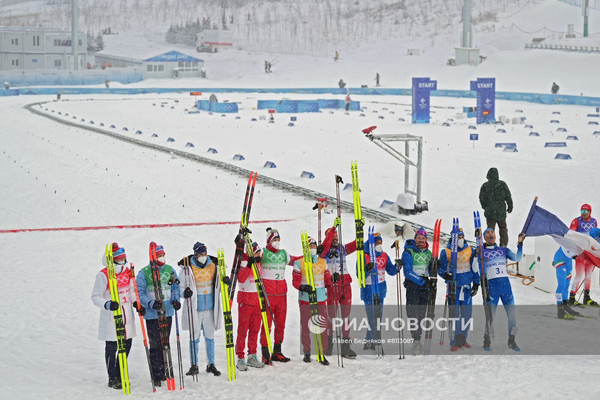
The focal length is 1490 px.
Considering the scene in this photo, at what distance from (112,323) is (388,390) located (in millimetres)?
2902

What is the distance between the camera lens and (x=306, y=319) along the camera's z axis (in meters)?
16.3

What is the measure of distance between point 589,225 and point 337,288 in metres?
4.09

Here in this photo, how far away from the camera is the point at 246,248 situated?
16.1 m

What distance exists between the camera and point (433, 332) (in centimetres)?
1728

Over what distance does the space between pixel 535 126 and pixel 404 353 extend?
166ft

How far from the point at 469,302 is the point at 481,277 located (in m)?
0.31

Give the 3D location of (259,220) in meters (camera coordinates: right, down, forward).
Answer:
(-0.87, 0.44, 31.80)

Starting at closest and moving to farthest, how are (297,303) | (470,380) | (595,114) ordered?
(470,380) → (297,303) → (595,114)

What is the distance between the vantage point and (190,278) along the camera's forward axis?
15.5 m

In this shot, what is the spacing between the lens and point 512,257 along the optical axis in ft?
55.2

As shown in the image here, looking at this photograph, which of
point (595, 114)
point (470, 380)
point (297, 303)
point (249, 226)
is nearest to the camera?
point (470, 380)

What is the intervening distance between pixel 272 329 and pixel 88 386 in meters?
2.82

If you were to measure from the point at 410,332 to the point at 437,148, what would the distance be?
3533 cm

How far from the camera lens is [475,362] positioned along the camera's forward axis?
15.4m

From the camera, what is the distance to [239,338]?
1598cm

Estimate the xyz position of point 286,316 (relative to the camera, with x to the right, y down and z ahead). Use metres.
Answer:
(-0.18, 1.58, 20.14)

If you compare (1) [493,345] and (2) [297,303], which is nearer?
(1) [493,345]

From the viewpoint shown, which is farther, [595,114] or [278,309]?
[595,114]

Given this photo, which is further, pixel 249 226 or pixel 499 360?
pixel 249 226

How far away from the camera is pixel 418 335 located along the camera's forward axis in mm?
16594

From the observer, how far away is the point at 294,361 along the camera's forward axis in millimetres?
16250

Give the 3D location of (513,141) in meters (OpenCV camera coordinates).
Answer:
(7.91, -2.16, 55.06)
